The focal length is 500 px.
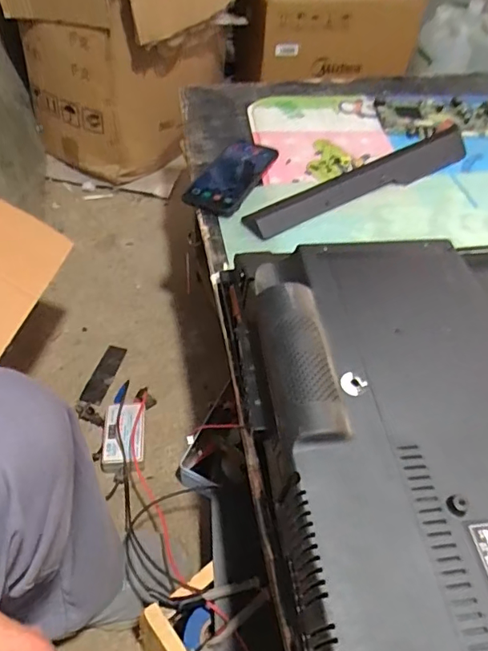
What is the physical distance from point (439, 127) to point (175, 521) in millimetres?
710

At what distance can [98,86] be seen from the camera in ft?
3.267

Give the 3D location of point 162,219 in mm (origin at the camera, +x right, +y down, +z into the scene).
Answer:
(-175, -226, 1064)

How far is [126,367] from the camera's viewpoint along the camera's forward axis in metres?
0.837

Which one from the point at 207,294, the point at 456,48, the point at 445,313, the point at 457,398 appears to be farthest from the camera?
the point at 456,48

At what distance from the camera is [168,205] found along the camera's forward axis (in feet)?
3.691

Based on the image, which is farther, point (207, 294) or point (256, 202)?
point (207, 294)

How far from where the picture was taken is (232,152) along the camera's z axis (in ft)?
2.404

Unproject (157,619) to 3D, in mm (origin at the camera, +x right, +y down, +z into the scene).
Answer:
(-87, 295, 509)

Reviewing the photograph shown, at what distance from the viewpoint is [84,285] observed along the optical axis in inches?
37.06

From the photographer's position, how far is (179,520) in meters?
0.691

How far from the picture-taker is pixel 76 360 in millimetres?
838

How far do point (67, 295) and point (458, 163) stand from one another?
27.28 inches

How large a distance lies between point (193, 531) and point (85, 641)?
176 mm

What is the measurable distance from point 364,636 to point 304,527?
66 mm

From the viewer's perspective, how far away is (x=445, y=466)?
358mm

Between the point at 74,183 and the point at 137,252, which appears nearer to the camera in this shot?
the point at 137,252

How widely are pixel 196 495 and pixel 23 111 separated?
859mm

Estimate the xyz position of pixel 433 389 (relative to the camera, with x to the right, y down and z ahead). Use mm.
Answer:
(148, 50, 400)

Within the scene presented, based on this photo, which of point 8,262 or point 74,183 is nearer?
point 8,262

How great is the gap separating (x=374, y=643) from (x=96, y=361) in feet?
2.103

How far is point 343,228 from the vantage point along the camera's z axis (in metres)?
0.635

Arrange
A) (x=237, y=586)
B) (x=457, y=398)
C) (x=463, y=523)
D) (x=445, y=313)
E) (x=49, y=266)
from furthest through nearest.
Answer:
1. (x=49, y=266)
2. (x=237, y=586)
3. (x=445, y=313)
4. (x=457, y=398)
5. (x=463, y=523)
